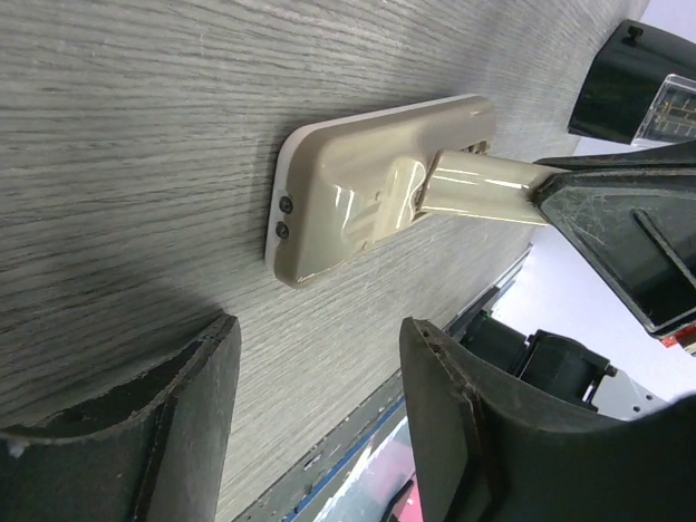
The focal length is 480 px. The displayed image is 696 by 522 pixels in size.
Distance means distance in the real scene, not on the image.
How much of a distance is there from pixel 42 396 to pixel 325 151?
8.6cm

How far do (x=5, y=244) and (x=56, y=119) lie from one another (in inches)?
0.91

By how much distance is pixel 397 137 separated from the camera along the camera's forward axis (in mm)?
148

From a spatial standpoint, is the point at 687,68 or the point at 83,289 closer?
the point at 83,289

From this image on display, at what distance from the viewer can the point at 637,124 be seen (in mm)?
491

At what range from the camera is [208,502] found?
0.10 metres

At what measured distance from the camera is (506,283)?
0.75 m

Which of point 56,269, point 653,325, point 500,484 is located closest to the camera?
point 500,484

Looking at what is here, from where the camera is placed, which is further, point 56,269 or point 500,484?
point 56,269

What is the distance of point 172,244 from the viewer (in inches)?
4.44

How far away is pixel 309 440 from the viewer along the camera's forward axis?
0.913ft

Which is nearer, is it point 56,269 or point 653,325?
point 56,269

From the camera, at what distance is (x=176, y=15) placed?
0.09 m

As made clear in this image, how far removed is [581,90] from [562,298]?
398 millimetres

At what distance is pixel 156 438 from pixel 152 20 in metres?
0.07

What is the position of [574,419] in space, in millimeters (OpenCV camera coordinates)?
(31, 22, 67)

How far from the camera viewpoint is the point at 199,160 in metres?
0.11

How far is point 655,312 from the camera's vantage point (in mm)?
196

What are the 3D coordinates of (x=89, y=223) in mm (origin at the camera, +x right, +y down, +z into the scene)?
(-50, -7, 92)

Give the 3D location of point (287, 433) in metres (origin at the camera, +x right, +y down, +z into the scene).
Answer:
(-0.031, 0.087, 0.242)

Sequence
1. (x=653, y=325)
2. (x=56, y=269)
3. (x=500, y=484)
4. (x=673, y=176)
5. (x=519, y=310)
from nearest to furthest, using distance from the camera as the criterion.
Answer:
(x=500, y=484), (x=56, y=269), (x=673, y=176), (x=653, y=325), (x=519, y=310)

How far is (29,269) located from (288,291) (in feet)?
0.31

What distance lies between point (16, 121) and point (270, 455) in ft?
0.66
